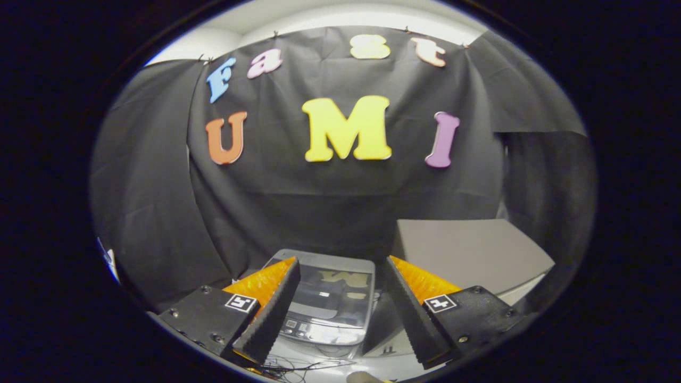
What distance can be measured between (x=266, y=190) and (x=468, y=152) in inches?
40.26

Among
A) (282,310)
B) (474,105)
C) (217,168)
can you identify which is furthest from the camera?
(217,168)

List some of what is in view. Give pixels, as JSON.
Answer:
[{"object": "pale bench", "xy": [319, 353]}]

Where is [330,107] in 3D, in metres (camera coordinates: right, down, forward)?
(-0.065, -0.421, 0.637)

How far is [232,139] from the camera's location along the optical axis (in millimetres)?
720

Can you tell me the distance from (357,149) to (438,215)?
54.4 cm

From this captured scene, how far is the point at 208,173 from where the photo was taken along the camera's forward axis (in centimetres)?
75.8

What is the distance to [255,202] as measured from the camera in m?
0.825

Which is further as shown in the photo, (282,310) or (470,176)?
(470,176)

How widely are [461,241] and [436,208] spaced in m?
0.506

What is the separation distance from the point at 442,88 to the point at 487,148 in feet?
1.290

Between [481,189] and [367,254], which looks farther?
[367,254]

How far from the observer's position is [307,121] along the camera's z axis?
669 millimetres

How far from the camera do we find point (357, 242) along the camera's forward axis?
85.6 cm

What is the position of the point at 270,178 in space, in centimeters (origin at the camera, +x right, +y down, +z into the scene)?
(-36.1, -8.2, 76.9)

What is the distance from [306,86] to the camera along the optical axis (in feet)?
2.021

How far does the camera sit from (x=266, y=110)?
2.197 feet

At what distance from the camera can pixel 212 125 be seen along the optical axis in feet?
2.276
